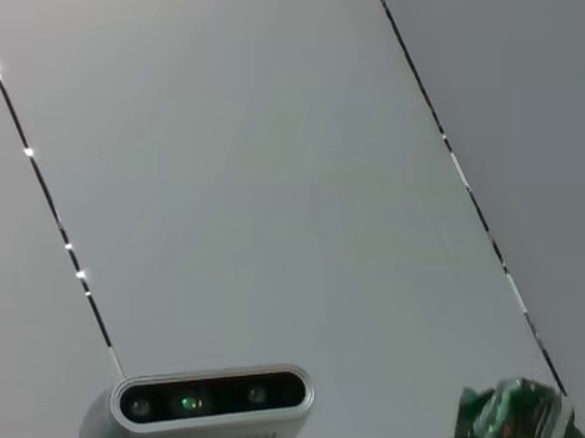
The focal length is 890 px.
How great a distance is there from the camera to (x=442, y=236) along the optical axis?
36.42 inches

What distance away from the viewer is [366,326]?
0.886 meters

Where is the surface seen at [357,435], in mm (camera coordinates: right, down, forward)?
(63, 210, 856)

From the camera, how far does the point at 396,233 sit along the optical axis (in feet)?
3.007

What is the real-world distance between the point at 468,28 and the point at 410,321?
0.290 meters

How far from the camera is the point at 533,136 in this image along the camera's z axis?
80.2cm

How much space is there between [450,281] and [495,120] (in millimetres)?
173

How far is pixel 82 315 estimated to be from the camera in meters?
0.840

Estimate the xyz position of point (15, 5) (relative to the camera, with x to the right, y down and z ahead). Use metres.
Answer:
(-0.270, -0.209, 0.905)

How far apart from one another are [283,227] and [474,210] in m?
0.206

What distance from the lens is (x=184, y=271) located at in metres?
0.868

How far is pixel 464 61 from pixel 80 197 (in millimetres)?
390

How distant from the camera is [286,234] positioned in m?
0.896

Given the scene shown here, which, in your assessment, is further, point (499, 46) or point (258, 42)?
point (258, 42)

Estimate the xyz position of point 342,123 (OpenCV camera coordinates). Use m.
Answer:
(0.053, -0.100, 0.937)

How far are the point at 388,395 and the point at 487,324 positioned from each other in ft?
0.427

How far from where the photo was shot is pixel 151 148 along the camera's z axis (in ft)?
2.933

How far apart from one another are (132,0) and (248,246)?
0.912 feet

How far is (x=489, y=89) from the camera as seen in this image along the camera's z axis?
84.5cm
